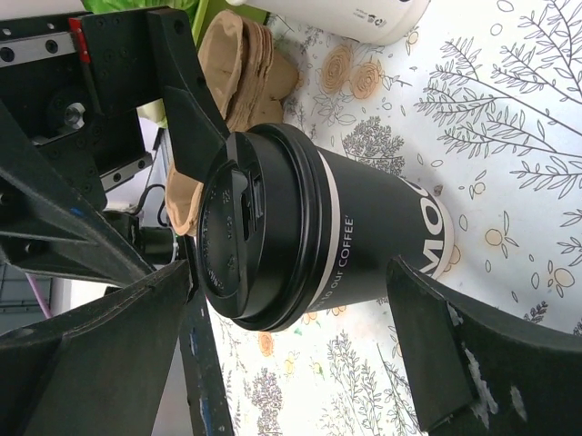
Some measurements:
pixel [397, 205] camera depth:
164 mm
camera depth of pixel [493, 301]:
174 mm
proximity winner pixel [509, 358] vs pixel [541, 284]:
Pixel [509, 358]
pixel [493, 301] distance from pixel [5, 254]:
235 mm
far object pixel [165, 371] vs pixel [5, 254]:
Pixel [5, 254]
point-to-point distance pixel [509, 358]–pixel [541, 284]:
116 mm
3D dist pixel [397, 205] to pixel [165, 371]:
117 mm
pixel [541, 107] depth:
163 mm
